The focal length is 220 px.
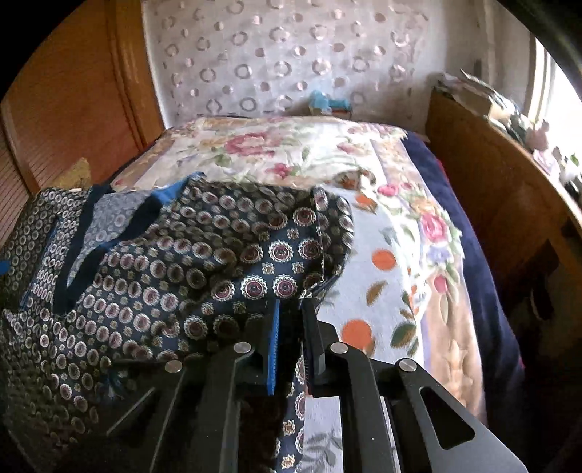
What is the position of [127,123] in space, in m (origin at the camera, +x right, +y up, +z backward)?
(-0.902, 0.671, -0.849)

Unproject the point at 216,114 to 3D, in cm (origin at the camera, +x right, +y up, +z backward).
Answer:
(-65.2, 111.8, -160.9)

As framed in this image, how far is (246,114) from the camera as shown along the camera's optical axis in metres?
1.612

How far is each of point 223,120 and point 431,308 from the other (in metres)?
1.405

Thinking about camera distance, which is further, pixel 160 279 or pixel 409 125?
pixel 409 125

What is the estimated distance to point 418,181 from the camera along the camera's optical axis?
0.739m

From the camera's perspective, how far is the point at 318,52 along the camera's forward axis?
3.940 ft

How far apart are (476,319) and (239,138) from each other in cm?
118.5

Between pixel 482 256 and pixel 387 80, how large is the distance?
1514 mm

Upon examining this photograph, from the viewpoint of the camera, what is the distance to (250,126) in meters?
1.112

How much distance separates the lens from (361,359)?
2.84 inches

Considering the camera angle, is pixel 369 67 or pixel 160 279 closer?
pixel 160 279

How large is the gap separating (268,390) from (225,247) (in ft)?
0.415

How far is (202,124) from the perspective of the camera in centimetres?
117.8

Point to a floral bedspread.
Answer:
[367,204]

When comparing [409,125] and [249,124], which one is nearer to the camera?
[249,124]

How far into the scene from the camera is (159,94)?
56.98 inches

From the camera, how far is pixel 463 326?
0.380m
